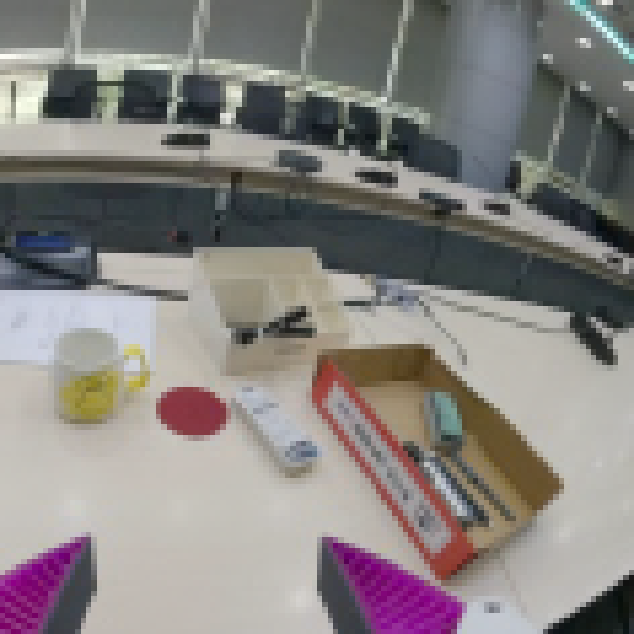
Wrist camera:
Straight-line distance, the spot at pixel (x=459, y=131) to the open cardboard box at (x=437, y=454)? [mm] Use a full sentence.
The spot at pixel (x=459, y=131) and the open cardboard box at (x=437, y=454) sit about 4361 millimeters from each other.

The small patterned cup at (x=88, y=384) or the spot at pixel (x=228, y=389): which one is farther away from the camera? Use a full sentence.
Seen from the camera, of the small patterned cup at (x=88, y=384) and the spot at pixel (x=228, y=389) the further one is the spot at pixel (x=228, y=389).

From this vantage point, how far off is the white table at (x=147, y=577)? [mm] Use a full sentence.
The scene depth at the white table at (x=147, y=577) is 360 millimeters.

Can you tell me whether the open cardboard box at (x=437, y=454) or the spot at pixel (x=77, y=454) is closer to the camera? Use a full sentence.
In this photo, of the open cardboard box at (x=437, y=454) and the spot at pixel (x=77, y=454), the one closer to the camera is the spot at pixel (x=77, y=454).

